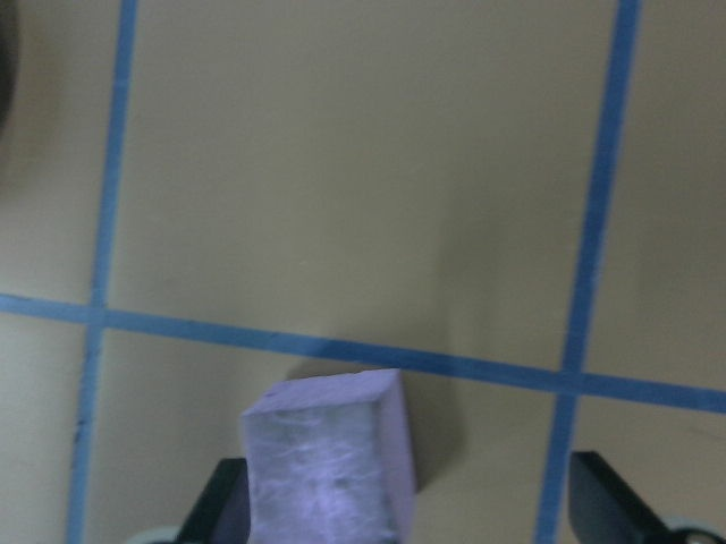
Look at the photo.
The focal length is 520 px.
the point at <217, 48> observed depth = 0.258 metres
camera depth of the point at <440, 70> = 0.243 metres
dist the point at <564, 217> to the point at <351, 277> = 0.102 metres
